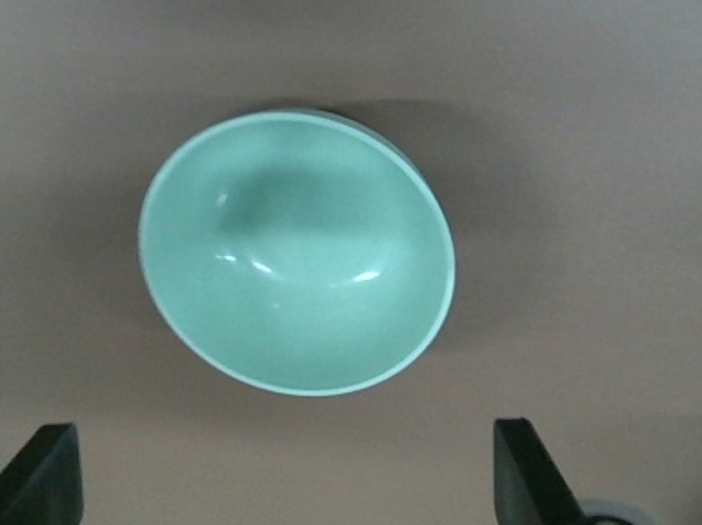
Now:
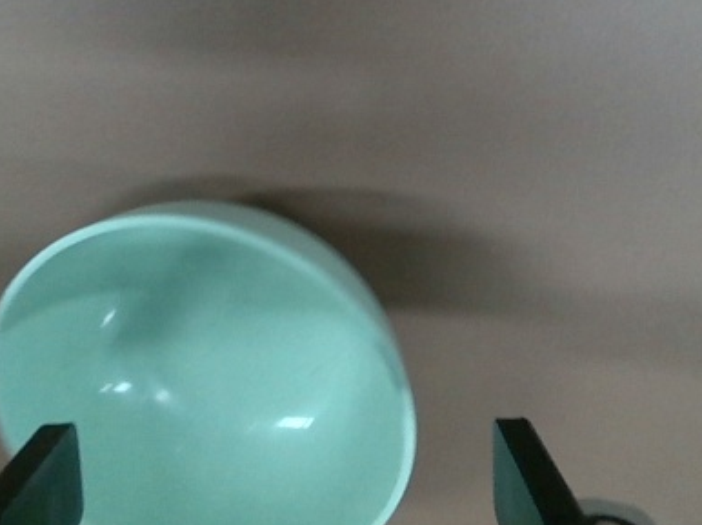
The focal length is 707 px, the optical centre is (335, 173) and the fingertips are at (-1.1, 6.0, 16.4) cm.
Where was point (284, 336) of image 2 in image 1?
[353, 213]
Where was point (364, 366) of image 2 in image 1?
[416, 229]
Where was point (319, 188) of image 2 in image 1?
[372, 99]
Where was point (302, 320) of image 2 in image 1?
[367, 199]
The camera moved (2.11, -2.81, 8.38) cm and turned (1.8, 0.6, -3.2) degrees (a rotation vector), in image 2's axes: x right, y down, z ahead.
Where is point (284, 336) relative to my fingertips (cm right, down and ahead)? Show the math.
Same point in image 1: (353, 213)
Lens distortion: small
With the camera's turn undone = (353, 213) rotated by (-1.8, -0.6, 3.2) degrees = (343, 236)
Disparity in y = 236 - 336 = -100 px
Pixels from centre = 236 - 173 = 63 px
Depth = (focal length * move down - pixels from centre * move ahead) / disparity = (707 * (-2.81) - 63 * 8.38) / (-100) = (-1986.67 - 527.94) / (-100) = -2514.61 / (-100) = 25.1 cm
Right of the camera = (x - centre x) * depth / focal length = (284 - 335) * 25.1 / 707 = -1.8 cm
Down from the camera = (y - centre y) * depth / focal length = (336 - 173) * 25.1 / 707 = 5.8 cm
Offset = (right, down, depth) - fingertips = (-1.8, 5.8, 25.1) - (-1.1, 6.0, 16.4) = (-0.7, -0.2, 8.7) cm
Between the fingers? no
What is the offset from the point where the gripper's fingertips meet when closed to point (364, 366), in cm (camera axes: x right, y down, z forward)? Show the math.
Same point in image 1: (416, 229)
Lens distortion: small
With the camera's turn undone = (416, 229) rotated by (-1.8, -0.6, 3.2) degrees = (405, 256)
Disparity in y = 256 - 366 = -110 px
Pixels from centre = 256 - 173 = 83 px
Depth = (focal length * move down - pixels from centre * move ahead) / disparity = (707 * (-2.81) - 83 * 8.38) / (-110) = (-1986.67 - 695.54) / (-110) = -2682.21 / (-110) = 24.4 cm
Right of the camera = (x - centre x) * depth / focal length = (364 - 335) * 24.4 / 707 = 1.0 cm
Down from the camera = (y - centre y) * depth / focal length = (366 - 173) * 24.4 / 707 = 6.7 cm
Offset = (right, down, depth) - fingertips = (1.0, 6.7, 24.4) - (-1.1, 6.0, 16.4) = (2.1, 0.7, 8.0) cm
Between the fingers? no
